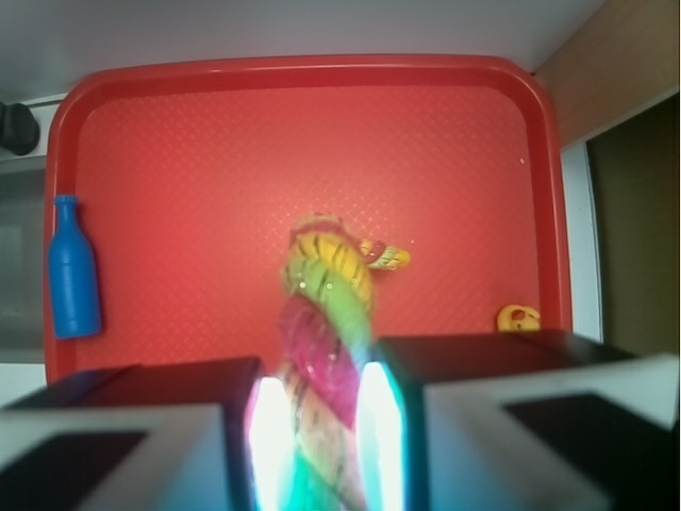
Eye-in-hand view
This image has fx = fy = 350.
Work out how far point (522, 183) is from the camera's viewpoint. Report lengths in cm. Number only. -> 29.0
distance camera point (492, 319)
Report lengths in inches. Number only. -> 11.2
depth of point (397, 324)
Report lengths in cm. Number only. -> 28.2
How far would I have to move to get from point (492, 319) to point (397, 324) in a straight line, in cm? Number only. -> 7.9
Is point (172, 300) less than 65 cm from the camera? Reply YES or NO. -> YES
